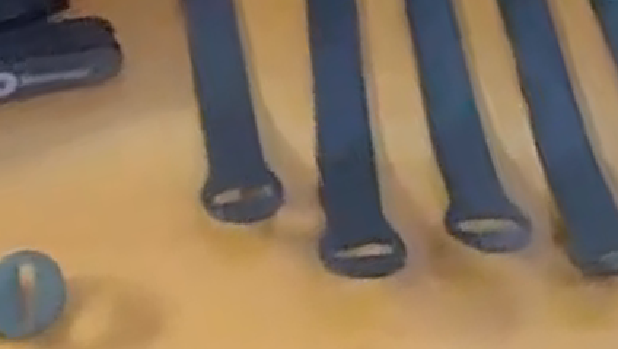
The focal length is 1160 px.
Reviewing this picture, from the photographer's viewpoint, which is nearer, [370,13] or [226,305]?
[226,305]

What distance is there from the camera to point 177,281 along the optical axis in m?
0.38

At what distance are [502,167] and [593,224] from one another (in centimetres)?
3.6

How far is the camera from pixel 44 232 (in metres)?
0.38

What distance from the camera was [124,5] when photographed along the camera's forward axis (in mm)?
439

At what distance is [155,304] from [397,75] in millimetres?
130

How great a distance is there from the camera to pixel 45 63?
41.0cm

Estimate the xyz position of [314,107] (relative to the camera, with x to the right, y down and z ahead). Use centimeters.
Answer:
(0.2, -2.4, 42.5)

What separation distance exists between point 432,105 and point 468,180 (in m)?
0.04

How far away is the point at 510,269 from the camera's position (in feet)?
1.31

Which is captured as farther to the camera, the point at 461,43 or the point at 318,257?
the point at 461,43

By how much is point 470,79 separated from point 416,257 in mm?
80

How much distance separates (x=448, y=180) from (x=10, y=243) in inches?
5.99

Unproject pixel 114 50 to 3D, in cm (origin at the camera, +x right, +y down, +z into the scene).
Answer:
(-7.1, -4.5, 41.7)

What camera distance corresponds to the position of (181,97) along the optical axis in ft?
1.38

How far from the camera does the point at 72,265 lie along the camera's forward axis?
1.243 feet

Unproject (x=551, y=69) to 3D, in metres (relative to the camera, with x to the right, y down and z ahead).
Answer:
(0.090, -0.039, 0.446)

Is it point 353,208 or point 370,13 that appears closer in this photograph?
point 353,208

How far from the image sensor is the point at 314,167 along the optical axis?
0.41 meters

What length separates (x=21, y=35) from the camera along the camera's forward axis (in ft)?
1.34
